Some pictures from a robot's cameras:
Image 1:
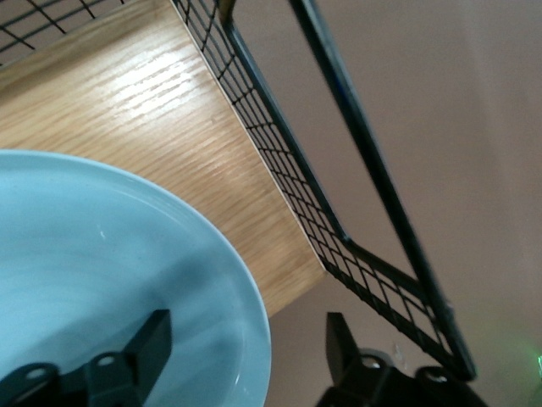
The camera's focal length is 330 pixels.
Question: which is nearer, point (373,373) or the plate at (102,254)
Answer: Of point (373,373) and the plate at (102,254), nearest the camera position is point (373,373).

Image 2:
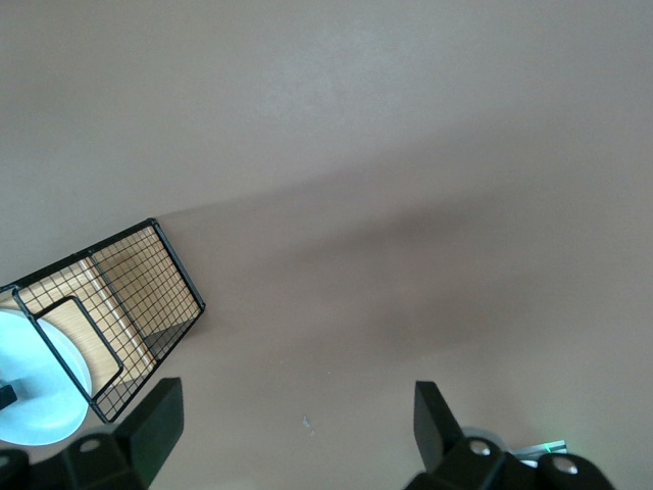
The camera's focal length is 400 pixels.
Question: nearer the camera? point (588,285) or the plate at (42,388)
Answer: In the depth comparison of point (588,285) and the plate at (42,388), the closer one is the plate at (42,388).

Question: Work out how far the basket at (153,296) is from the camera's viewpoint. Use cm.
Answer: The distance between the camera and the basket at (153,296) comes out to 50.5 cm.

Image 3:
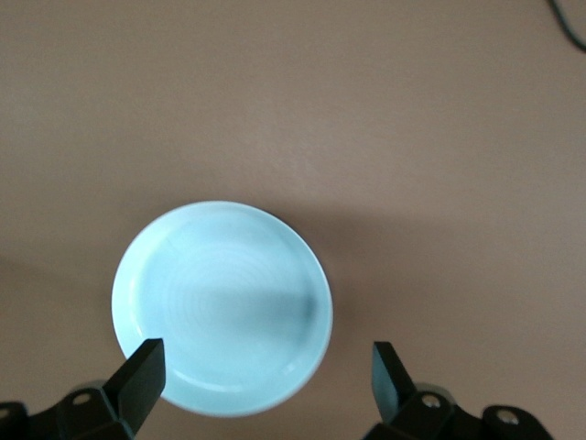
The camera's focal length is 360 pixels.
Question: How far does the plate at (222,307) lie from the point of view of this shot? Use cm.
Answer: The distance from the camera to the plate at (222,307) is 30.9 cm.

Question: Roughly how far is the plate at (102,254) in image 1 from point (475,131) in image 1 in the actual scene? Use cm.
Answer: The plate at (102,254) in image 1 and point (475,131) in image 1 sit about 40.7 cm from each other.

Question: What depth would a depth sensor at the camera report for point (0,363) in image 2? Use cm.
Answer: Point (0,363) in image 2 has a depth from the camera of 46.0 cm.

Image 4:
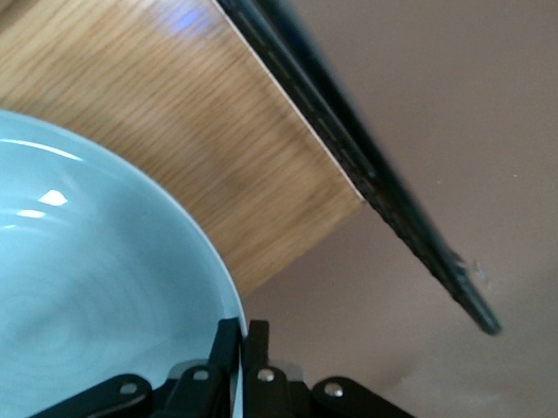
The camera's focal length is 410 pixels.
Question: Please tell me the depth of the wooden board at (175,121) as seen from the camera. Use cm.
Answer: The wooden board at (175,121) is at a depth of 15.9 cm.

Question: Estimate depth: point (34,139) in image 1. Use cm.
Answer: The camera is separated from point (34,139) in image 1 by 12.9 cm.

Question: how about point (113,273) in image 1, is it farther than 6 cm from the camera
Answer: yes

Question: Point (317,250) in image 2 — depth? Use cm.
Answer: In camera coordinates, point (317,250) in image 2 has a depth of 56.3 cm.

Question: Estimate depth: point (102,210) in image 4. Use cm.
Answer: The estimated depth of point (102,210) in image 4 from the camera is 16.1 cm.

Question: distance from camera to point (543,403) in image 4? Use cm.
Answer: As far as I can tell, point (543,403) in image 4 is 55.2 cm from the camera.

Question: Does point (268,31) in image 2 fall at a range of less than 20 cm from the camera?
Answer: no

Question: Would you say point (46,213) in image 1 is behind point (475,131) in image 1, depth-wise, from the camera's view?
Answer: no

